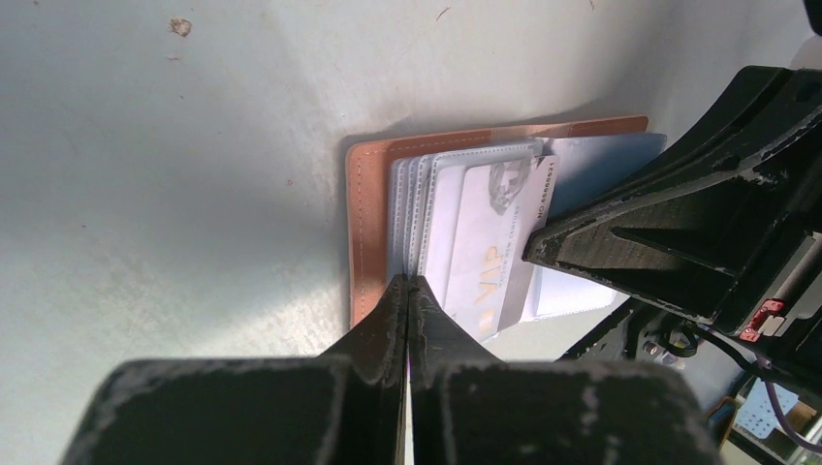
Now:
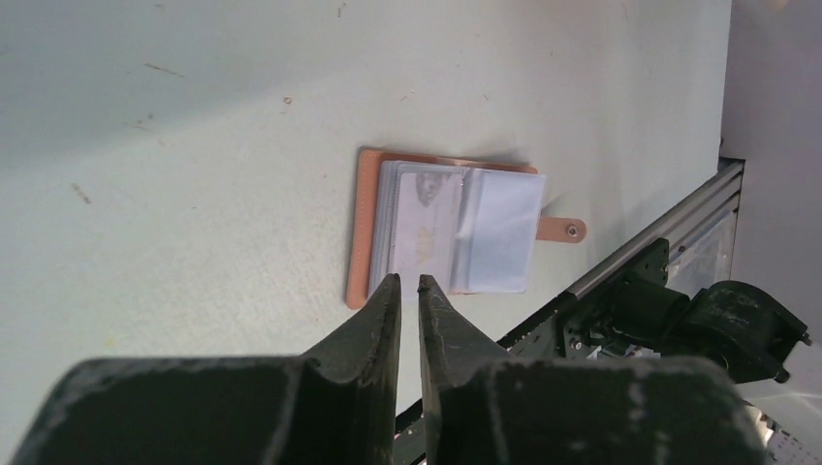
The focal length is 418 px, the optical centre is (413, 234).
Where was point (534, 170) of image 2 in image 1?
[645, 124]
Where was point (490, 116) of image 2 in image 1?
[593, 37]
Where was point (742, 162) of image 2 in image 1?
out of view
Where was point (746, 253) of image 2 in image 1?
out of view
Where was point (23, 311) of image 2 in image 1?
out of view
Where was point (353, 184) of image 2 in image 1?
[346, 190]
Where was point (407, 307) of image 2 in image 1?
hidden
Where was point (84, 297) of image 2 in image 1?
out of view
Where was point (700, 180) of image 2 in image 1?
out of view
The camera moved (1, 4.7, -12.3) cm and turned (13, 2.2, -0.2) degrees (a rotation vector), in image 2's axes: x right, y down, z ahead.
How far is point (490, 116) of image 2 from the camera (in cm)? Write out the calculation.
Same point in image 1: (593, 37)
Lens distortion: small
With the camera's turn undone = (593, 37) rotated by (-13, -2.2, 0.2) degrees = (562, 146)
Disparity in x = 562 - 490 = 72 px
Pixels from centre = 562 - 413 = 149 px
Depth = (focal length * move right - pixels from centre * move ahead) / disparity = (418 * 1 - 149 * (-12.3)) / 72 = (418 - (-1832.7)) / 72 = 2250.7 / 72 = 31.3 cm
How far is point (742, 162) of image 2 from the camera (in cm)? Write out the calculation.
Same point in image 1: out of view, so can't triangulate
Depth by eye ≈ 59.0 cm
